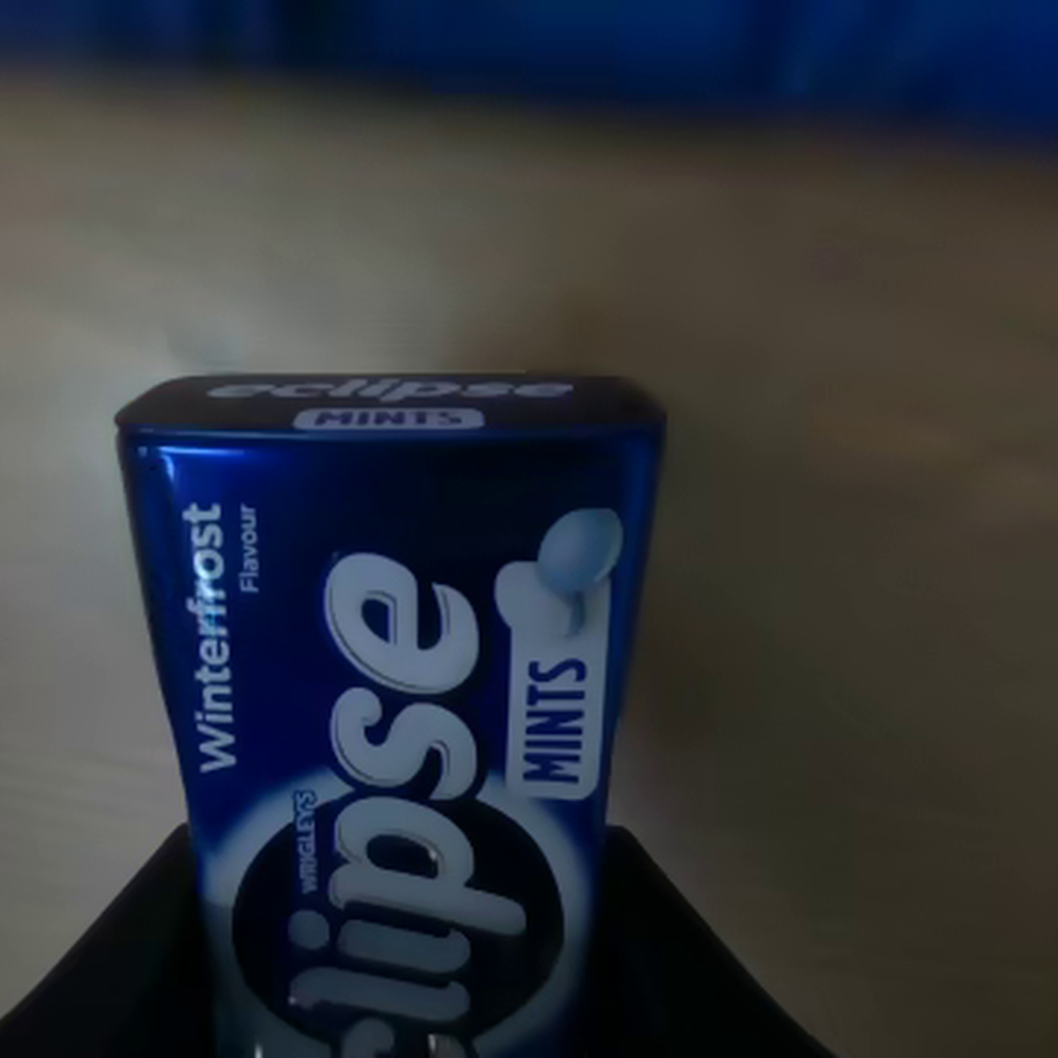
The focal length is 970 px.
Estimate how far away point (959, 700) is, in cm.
19.5
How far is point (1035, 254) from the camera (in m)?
0.185
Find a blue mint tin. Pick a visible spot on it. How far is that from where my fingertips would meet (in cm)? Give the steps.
Where the fingertips would meet: pixel (429, 834), depth ≈ 9.9 cm
Blue mint tin: pixel (404, 768), depth ≈ 7.2 cm
Forward = object depth - fingertip depth = 7.2 - 9.9 = -2.7 cm
Right of the fingertips ≈ -0.2 cm
Down from the fingertips ≈ -1.3 cm
Straight-line distance = √(forward² + right² + down²) = √((-2.7)² + (-0.2)² + (-1.3)²) = 3.0 cm
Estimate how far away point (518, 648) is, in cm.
6.9
